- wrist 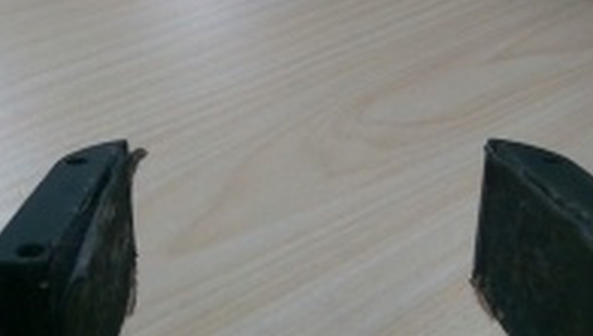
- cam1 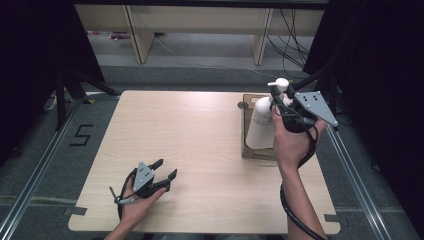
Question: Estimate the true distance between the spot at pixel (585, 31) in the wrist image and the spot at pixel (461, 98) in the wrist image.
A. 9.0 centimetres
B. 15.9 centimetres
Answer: A.

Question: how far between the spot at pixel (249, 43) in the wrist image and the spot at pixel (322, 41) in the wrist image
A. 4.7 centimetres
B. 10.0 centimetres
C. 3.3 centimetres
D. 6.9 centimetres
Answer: C.

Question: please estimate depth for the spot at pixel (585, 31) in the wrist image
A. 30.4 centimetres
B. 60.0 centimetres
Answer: A.

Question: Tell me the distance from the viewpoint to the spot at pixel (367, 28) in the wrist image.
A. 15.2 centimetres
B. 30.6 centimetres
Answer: B.

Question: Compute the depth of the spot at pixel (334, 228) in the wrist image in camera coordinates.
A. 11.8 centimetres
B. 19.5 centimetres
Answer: B.

